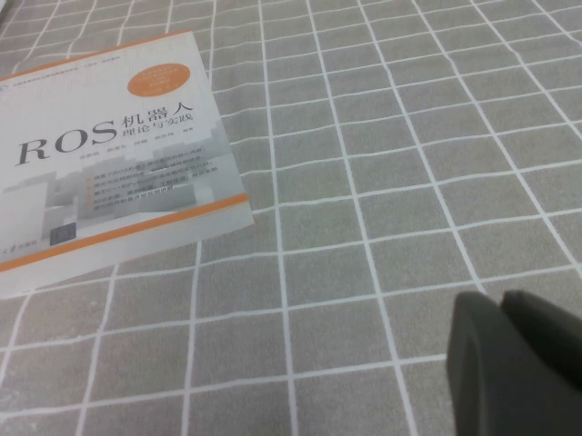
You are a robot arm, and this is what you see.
**please estimate depth for point (396,215)**
31.0 cm

**Of point (517,54) and point (462,344), which lies nearer to the camera?**
point (462,344)

**Which lies at a shorter distance from the camera: point (35,299) or point (444,414)?**
point (444,414)

**What's the distance to point (237,415) from the camera position?**
23.7 cm

